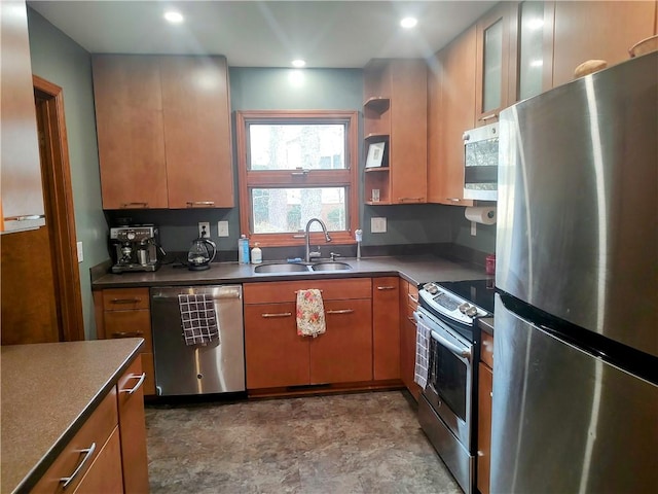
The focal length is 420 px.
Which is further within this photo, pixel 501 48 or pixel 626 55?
pixel 501 48

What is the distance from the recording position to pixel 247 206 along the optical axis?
133 inches

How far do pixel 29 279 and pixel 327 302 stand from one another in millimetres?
1731

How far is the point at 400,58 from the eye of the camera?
307cm

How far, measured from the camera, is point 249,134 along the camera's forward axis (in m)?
3.38

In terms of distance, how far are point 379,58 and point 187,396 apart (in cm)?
278

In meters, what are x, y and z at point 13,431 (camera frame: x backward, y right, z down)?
(-1.06, -0.78, 0.46)

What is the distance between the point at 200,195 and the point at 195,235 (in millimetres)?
414

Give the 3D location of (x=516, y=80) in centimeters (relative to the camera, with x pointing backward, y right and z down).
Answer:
(-199, 88, -78)

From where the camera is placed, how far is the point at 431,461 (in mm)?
2301

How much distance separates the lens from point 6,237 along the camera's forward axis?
6.73ft

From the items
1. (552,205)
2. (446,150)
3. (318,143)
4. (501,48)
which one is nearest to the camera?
(552,205)

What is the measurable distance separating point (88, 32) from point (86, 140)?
0.65 m

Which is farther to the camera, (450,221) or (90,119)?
(450,221)

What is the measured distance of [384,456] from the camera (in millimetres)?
2352

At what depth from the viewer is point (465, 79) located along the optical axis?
2.54 m

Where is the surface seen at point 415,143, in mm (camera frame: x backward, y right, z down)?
(-3150, 645, -767)

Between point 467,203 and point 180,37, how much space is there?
80.0 inches

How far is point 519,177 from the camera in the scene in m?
1.22

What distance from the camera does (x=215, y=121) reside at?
3051 mm

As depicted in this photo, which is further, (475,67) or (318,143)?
(318,143)

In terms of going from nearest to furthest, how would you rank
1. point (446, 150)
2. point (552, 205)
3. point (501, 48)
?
1. point (552, 205)
2. point (501, 48)
3. point (446, 150)

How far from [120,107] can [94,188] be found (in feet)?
1.95
